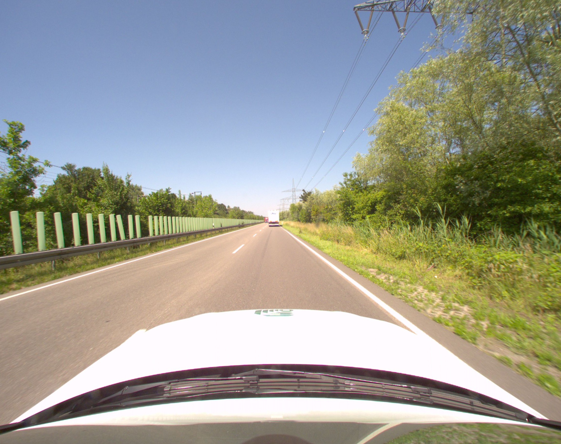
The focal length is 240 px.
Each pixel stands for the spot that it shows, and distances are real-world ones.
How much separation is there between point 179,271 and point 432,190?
1118 cm

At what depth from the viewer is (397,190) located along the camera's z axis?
1428 cm

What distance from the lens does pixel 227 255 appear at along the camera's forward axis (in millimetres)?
10524

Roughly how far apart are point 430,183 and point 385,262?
6.82m

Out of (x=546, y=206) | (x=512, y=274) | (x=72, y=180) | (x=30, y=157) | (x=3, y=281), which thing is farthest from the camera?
(x=72, y=180)

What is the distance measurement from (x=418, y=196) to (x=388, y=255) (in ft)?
22.0

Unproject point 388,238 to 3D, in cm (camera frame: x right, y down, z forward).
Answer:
(416, 64, 940)

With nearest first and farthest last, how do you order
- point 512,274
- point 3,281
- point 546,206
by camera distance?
point 512,274
point 3,281
point 546,206

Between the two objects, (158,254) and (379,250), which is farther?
(158,254)

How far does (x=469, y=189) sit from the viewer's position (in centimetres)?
882

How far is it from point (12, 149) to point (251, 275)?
1115 cm

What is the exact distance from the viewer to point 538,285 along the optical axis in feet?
14.2

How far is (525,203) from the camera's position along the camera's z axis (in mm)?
7394

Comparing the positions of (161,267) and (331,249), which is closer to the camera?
(161,267)

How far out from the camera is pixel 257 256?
10.1 metres

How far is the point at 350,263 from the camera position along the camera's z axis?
25.4 feet

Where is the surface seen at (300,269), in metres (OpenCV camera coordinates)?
(0.60, 1.42, 7.28)

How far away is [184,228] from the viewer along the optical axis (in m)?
19.1

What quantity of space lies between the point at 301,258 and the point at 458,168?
6997 mm

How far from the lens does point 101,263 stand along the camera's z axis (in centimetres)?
868

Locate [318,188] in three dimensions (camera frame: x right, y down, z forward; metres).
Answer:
(6.72, -6.02, 43.49)

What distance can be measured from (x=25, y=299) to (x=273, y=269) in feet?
18.7

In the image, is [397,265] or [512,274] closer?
[512,274]
